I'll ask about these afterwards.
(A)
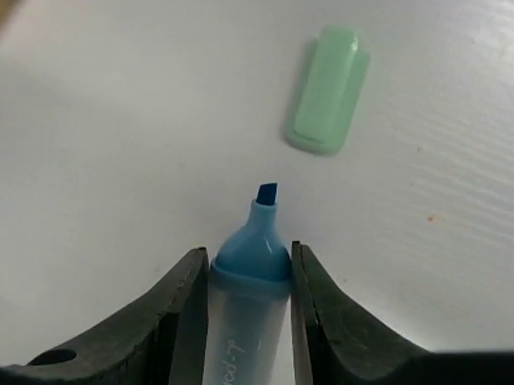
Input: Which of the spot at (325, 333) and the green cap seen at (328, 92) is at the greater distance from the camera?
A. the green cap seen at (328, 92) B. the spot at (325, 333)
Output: A
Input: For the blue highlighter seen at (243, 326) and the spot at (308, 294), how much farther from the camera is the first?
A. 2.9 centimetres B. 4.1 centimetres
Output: B
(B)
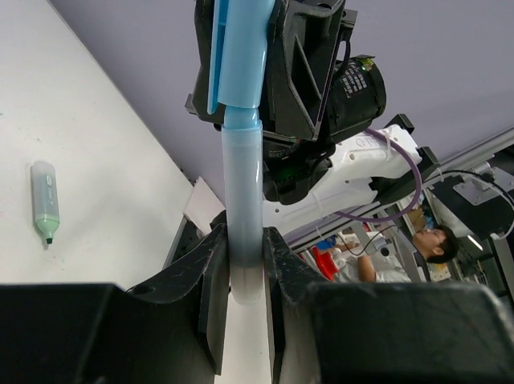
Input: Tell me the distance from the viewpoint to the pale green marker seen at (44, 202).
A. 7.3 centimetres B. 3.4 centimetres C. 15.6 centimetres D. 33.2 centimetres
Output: D
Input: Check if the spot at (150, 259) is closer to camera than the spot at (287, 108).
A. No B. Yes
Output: A
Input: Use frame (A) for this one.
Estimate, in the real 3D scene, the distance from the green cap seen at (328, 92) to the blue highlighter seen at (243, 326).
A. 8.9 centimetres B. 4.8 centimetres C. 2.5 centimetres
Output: A
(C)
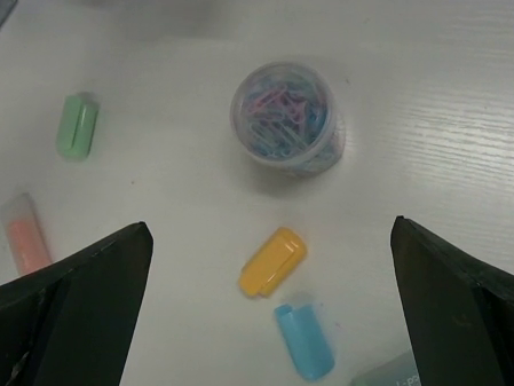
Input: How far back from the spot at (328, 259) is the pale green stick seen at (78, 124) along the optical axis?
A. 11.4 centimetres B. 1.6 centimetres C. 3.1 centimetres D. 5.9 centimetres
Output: D
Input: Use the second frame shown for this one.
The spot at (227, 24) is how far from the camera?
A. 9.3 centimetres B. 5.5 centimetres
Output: A
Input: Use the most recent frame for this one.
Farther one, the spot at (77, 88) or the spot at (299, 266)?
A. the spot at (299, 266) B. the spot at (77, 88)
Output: B
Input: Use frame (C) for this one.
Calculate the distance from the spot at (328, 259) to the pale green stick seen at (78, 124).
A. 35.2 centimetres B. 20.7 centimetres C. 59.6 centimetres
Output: B
